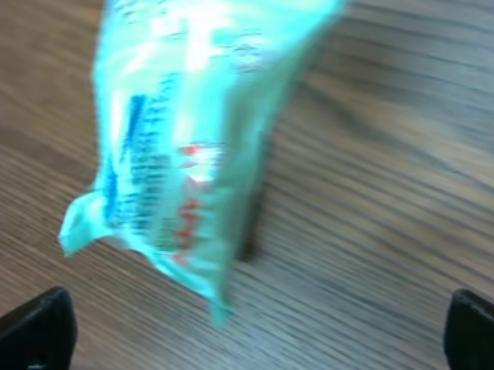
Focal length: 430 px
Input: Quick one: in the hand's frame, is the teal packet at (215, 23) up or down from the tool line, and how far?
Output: It's 0.052m up.
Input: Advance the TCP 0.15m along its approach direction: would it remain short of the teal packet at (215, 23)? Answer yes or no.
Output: No.
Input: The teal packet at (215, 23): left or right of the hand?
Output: From what I can see, left.
